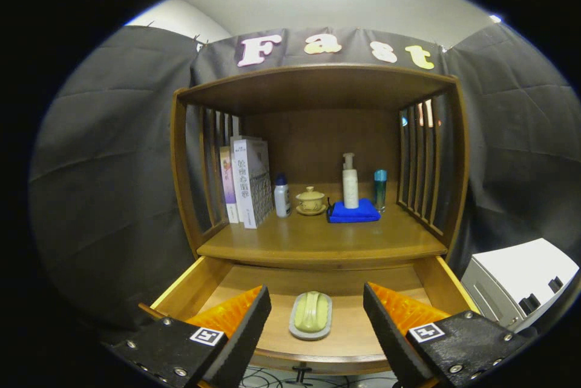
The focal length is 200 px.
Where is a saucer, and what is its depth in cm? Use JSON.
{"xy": [306, 213], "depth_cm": 55.4}
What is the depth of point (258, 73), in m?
0.260
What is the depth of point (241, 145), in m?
0.419
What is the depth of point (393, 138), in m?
0.588
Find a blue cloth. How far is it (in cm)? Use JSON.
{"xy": [365, 213], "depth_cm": 51.0}
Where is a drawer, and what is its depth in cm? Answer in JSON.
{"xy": [414, 272], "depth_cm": 41.4}
